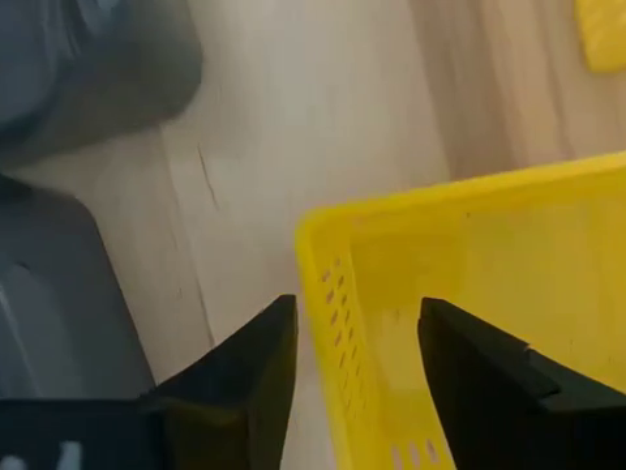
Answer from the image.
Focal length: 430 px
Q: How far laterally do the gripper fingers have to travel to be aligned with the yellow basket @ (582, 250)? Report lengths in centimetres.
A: right 9.6
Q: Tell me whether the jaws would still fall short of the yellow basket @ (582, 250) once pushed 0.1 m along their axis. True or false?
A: false
